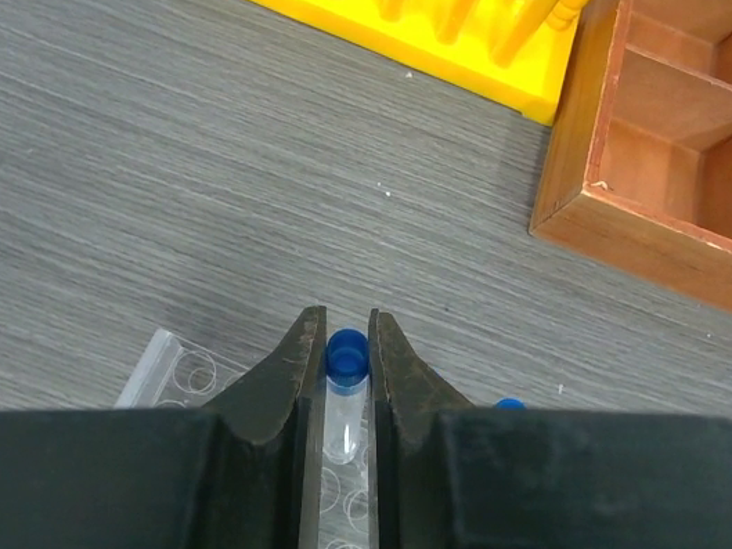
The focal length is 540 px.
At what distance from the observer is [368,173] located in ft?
0.865

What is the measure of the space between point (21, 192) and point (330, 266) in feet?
0.455

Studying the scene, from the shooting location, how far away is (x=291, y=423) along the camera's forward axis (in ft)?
0.249

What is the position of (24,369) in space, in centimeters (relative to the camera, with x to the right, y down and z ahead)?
(-13.5, 3.8, 20.9)

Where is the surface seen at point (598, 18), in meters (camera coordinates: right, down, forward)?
(0.122, -0.134, 0.282)

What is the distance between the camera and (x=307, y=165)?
25.9cm

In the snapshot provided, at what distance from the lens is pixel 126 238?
23.2 centimetres

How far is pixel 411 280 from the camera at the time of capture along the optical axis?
9.88 inches

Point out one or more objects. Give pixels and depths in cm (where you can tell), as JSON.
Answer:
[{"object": "counter", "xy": [116, 176], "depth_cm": 24.0}, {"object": "wooden compartment box", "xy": [682, 162], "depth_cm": 29.7}, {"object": "clear holed tray", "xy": [177, 369]}, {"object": "yellow tube rack", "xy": [378, 10], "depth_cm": 27.8}, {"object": "blue-capped test tube", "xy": [348, 404]}]

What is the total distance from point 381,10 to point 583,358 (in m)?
0.199

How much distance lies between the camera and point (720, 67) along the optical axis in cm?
31.7

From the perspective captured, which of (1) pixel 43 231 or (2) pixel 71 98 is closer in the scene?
(1) pixel 43 231

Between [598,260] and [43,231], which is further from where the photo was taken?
[598,260]

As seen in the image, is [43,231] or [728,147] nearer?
[43,231]

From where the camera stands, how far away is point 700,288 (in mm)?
264

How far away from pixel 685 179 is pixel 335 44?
202 mm

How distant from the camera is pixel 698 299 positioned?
0.275 m

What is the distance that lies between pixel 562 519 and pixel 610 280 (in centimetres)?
26.3
